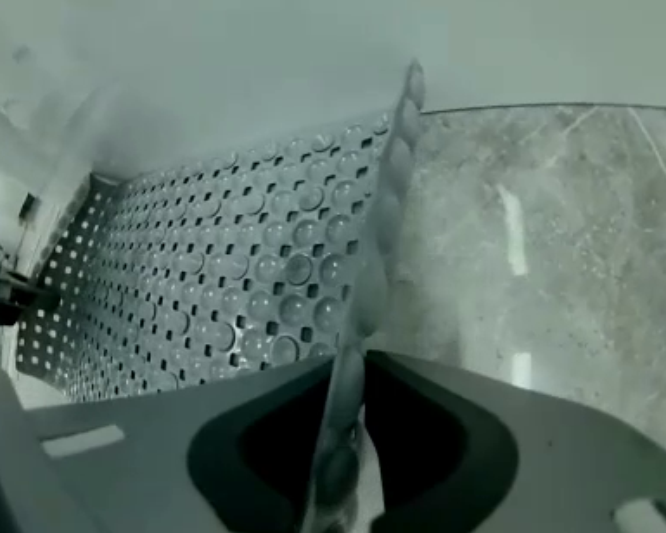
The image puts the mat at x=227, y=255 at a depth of twenty-one centimetres.
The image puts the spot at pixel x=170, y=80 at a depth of seventeen centimetres.
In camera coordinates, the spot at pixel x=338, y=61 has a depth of fourteen centimetres.
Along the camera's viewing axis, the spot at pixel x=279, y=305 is seventeen centimetres out.
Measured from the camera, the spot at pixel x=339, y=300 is sixteen centimetres away.
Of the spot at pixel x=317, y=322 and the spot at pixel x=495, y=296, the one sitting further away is the spot at pixel x=317, y=322.
